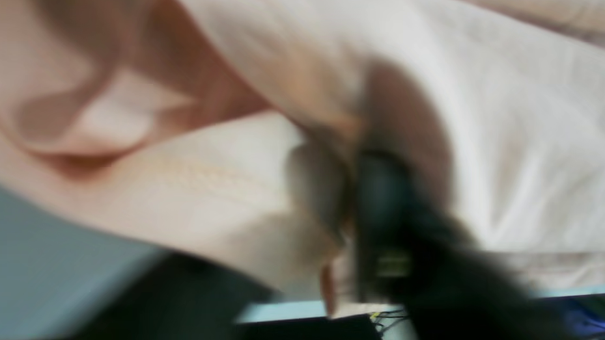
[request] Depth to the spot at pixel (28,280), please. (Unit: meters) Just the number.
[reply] 0.106
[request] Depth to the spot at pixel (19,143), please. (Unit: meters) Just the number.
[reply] 0.091
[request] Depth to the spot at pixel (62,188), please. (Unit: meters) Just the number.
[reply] 0.093
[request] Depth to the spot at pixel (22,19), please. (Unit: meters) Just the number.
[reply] 0.087
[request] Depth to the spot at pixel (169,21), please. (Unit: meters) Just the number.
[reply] 0.091
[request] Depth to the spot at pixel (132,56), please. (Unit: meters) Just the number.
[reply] 0.093
